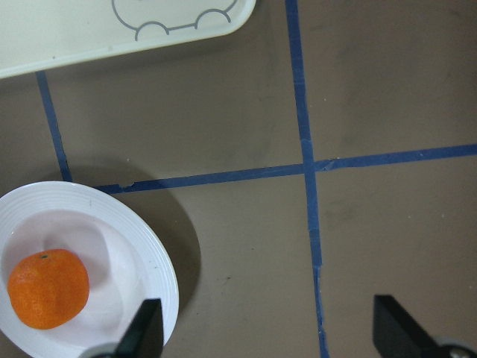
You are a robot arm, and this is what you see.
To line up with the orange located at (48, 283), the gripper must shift left.
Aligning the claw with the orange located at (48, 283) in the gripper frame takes 19.0 cm to the left and 5.7 cm down.
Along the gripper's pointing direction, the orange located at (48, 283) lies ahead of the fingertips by 15.6 cm.
